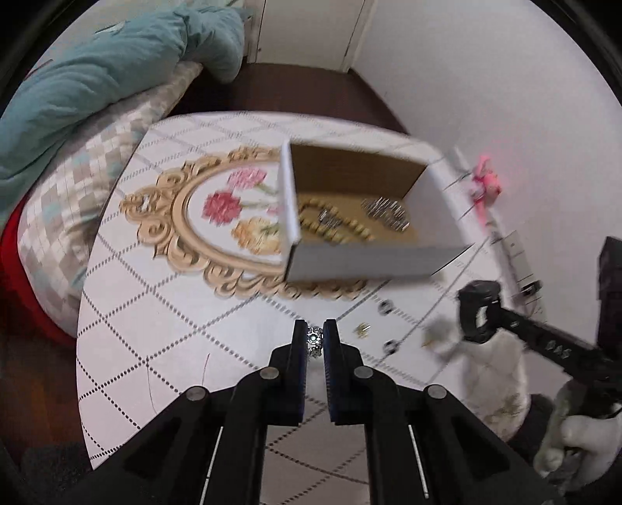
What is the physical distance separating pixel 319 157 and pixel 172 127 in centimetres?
26.4

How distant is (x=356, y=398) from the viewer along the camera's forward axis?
0.214 ft

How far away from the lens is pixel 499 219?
69.8 centimetres

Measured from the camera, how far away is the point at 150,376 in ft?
0.501

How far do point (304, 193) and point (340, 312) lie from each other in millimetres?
144

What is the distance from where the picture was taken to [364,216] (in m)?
0.278

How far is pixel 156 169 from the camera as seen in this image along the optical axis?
0.248 m

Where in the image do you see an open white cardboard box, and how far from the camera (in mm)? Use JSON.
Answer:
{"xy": [365, 260], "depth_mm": 198}

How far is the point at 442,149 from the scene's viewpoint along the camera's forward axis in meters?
0.943

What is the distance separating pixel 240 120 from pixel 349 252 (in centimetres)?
30.4

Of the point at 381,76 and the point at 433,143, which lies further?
the point at 381,76

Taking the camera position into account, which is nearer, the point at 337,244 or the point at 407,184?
the point at 337,244

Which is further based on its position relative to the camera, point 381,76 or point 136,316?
point 381,76

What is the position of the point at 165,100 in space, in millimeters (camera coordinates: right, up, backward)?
(-325, 362, -356)

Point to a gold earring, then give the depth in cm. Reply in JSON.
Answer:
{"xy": [363, 329], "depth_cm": 21.8}

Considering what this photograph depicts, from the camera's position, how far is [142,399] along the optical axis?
0.462 ft

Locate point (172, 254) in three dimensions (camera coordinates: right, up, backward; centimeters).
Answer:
(-13.9, 1.0, -20.7)

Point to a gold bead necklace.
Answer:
(334,229)

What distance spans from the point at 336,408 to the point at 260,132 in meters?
0.364

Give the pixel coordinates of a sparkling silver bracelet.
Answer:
(313,341)

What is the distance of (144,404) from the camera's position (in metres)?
0.140
